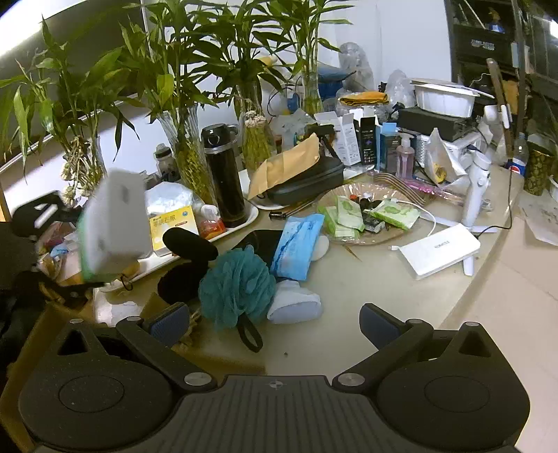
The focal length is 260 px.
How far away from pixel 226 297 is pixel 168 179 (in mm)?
733

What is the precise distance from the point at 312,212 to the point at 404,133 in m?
0.36

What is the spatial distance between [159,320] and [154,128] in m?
1.12

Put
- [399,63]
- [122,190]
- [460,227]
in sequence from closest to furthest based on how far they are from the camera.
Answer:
[122,190] < [460,227] < [399,63]

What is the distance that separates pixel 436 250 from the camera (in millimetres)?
413

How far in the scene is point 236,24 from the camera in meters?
0.49

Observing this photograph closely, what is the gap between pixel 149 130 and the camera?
0.96m

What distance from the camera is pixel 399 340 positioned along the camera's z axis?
0.07m

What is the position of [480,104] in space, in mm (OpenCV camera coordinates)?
(891, -608, 753)

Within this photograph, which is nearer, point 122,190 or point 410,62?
point 122,190

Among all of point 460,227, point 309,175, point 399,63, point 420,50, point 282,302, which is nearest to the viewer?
point 282,302

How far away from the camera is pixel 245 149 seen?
759mm

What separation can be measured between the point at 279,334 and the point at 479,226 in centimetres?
47.7

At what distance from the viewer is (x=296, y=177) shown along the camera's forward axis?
0.60 metres

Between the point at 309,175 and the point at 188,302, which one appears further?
the point at 309,175

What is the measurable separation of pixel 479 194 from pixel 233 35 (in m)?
0.70

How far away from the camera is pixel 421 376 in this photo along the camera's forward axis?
51 mm

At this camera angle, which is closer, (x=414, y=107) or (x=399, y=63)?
(x=414, y=107)

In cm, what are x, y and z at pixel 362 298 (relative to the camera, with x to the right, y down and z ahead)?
(13.9, 9.0, 40.2)

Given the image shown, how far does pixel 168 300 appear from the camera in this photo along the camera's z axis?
0.43 m

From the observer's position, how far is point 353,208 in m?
0.53

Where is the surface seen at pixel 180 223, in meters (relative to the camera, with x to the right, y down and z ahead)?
(-0.219, -0.046, 0.571)

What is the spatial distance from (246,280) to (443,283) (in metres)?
0.34
